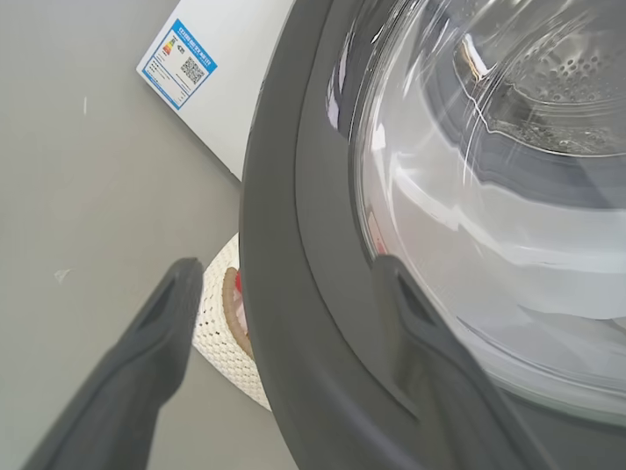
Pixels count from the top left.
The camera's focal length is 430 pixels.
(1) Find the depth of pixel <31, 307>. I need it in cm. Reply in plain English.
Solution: Pixel <31, 307> sits 43.2 centimetres from the camera.
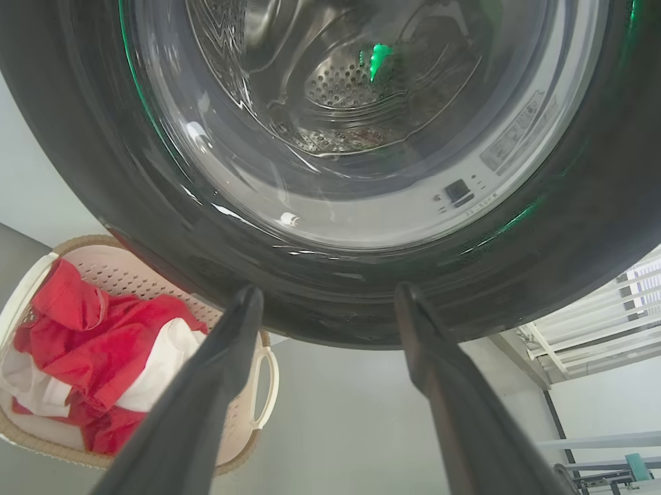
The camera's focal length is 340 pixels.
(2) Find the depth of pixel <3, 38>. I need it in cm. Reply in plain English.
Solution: Pixel <3, 38> sits 22.9 centimetres from the camera.
